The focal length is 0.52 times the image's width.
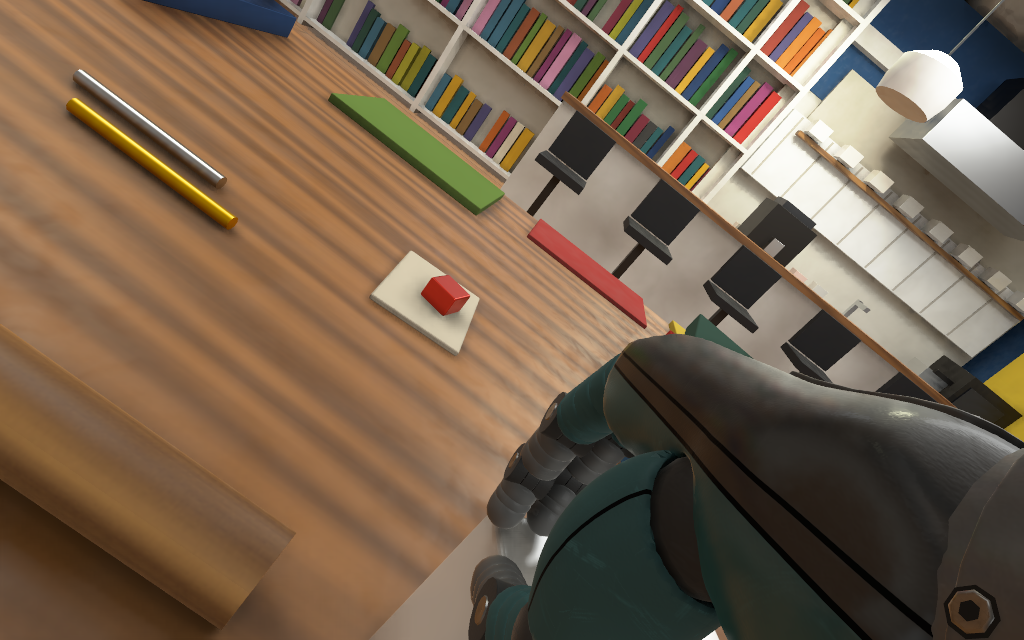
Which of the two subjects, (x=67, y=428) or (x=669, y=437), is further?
(x=67, y=428)

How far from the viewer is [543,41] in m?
4.807

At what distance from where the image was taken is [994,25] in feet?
14.884

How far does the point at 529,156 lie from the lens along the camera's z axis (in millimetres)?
3685

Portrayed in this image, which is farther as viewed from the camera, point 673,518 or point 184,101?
point 184,101

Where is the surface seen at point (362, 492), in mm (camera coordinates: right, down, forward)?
(-83, 95, 299)

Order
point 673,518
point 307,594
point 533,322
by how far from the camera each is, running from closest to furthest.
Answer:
point 673,518
point 307,594
point 533,322

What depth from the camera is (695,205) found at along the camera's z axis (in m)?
3.566

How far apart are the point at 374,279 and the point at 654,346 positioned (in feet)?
1.313

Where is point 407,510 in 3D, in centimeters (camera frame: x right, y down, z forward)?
(-6.0, 10.9, 30.9)

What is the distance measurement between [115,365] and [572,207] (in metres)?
3.627

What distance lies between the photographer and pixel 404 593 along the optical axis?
0.268m

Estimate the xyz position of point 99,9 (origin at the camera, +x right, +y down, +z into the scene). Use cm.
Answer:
(-42.8, -32.2, 56.3)

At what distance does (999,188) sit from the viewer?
4.096 meters

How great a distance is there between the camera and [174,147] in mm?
432

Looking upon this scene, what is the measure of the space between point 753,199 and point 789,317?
1872mm

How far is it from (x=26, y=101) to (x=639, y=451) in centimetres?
48.4

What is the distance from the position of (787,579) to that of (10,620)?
0.233 metres

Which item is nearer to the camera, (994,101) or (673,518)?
(673,518)

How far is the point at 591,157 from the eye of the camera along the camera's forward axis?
10.729 feet

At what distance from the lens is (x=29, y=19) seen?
1.516 ft

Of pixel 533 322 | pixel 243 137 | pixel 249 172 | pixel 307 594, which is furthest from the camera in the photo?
pixel 533 322

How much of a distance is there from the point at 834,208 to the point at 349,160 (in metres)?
5.395
